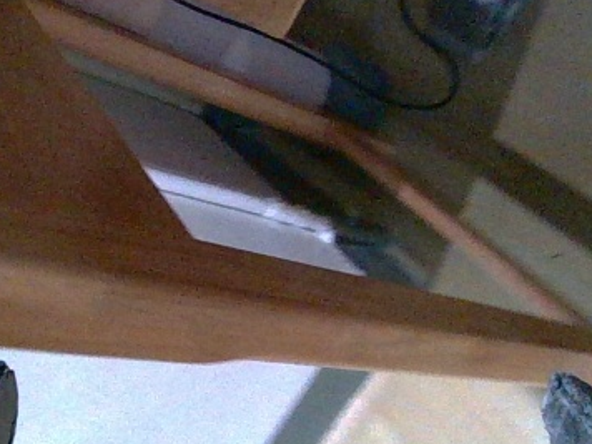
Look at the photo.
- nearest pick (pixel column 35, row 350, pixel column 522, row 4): Pixel column 35, row 350
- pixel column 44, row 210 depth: 211 millimetres
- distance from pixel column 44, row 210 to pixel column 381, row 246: 718 millimetres
